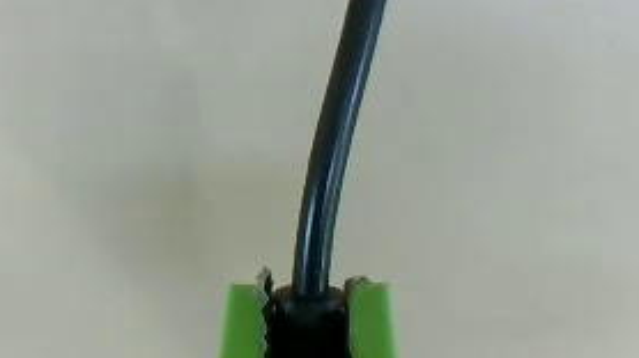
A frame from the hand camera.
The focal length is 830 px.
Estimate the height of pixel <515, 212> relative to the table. 0.0 cm
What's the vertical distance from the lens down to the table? 21.7 cm
